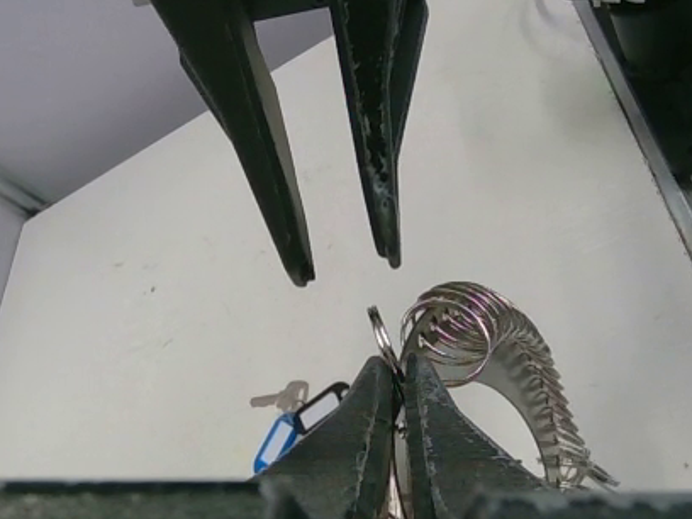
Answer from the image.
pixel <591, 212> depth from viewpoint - 41.3 cm
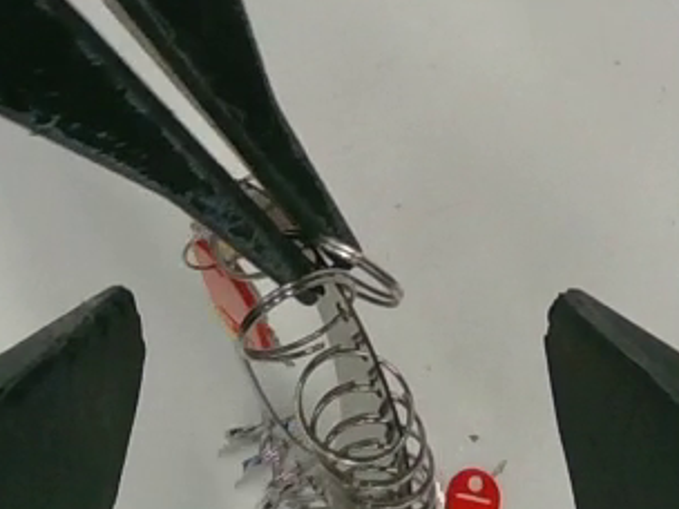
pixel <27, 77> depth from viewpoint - 10.3 cm
